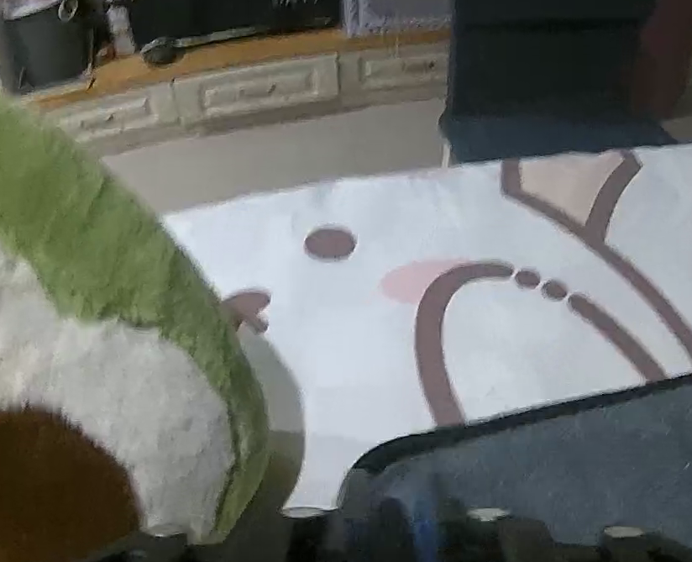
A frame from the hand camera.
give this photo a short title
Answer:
green plush on a cartoon-print table
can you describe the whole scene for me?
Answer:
a white surface printed with a brown-lined cartoon animal with a pink cheek fills the middle of the view, with a fuzzy green, white and brown plush thing on the left and a dark grey rounded-corner object at the lower right. behind it there's a dark chair and a low cabinet with pale drawers and a wooden top. parts of a dark gripper show along the bottom edge.
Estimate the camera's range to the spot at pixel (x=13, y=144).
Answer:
It's 149 mm away.
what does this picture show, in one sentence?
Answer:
it shows a green and white plush item and a dark grey object on a white cartoon-printed table cover, with a dark chair and drawers in the background.
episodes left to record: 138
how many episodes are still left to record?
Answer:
138 episodes
